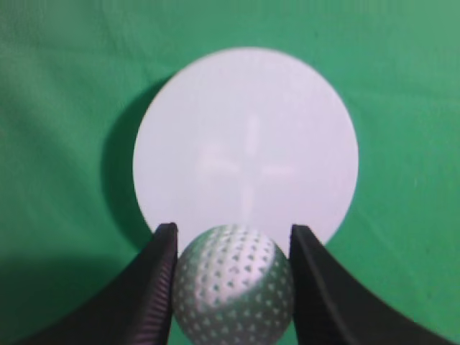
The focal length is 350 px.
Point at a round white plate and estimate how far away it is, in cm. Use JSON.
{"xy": [246, 143], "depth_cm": 19.3}
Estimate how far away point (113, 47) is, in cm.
20.0
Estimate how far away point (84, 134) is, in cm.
20.2
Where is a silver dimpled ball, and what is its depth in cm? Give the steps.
Location: (234, 284)
Edges: (173, 284), (292, 284)
Size in the image = 292 - 173 = 119 px
Real size ≈ 3.4 cm
Depth = focal length * real size / size in the image = 350 * 3.4 / 119 = 10.0 cm
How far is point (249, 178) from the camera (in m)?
0.195
